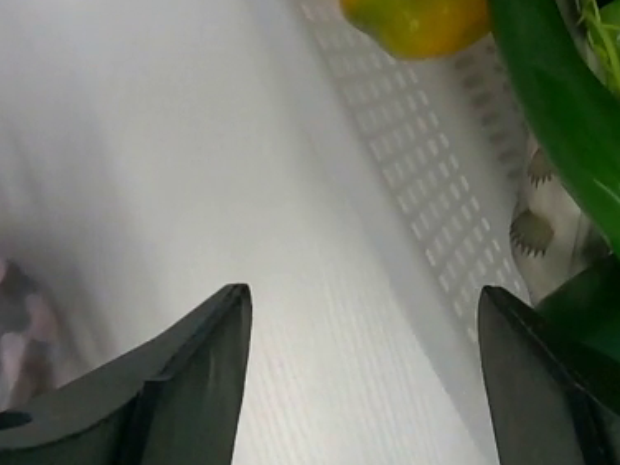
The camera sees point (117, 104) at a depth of 13.1 in.
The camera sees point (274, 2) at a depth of 8.1 in.
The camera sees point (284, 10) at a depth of 8.1 in.
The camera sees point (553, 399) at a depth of 3.5 in.
